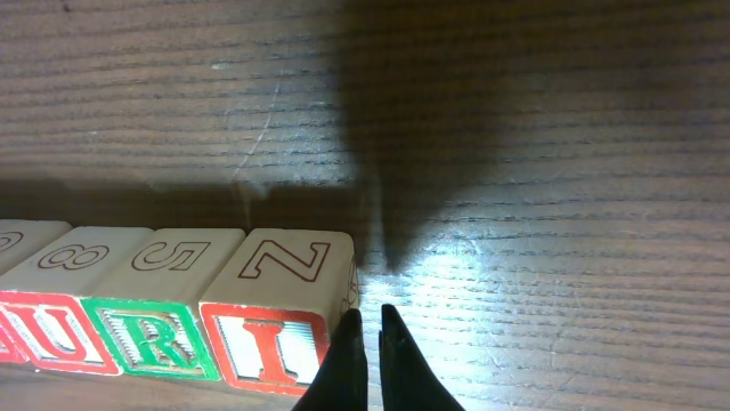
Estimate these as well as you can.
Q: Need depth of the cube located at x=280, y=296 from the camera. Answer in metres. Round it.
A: 0.08
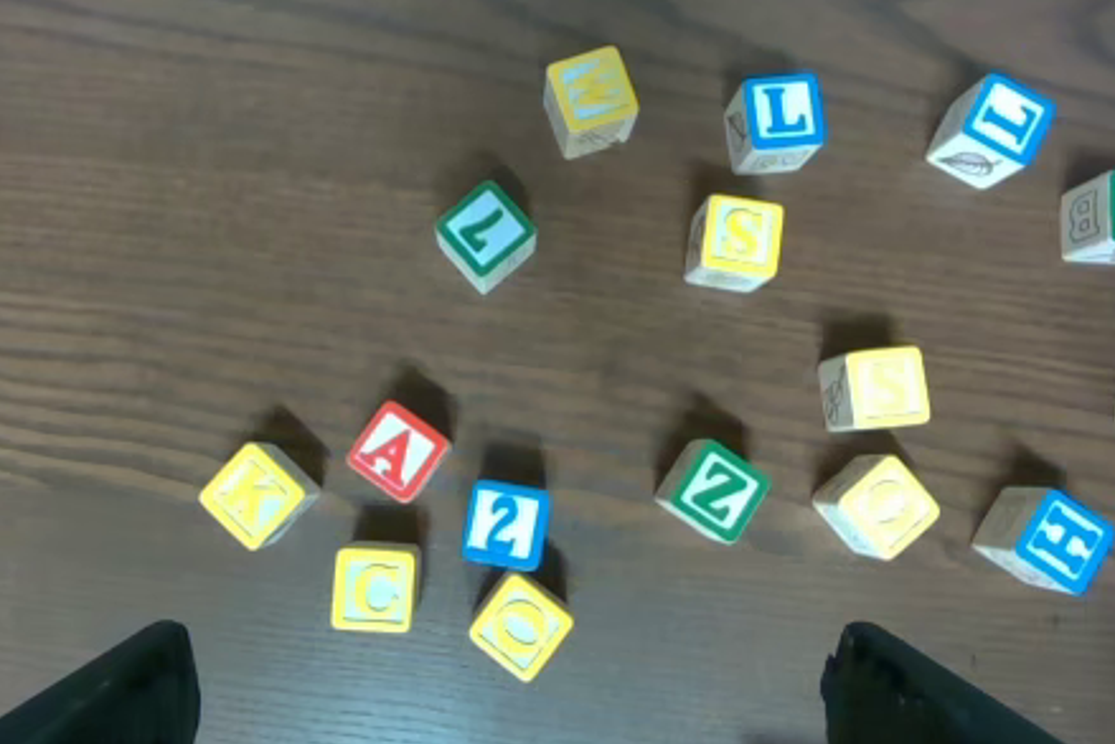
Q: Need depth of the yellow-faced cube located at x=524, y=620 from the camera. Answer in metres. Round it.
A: 0.31
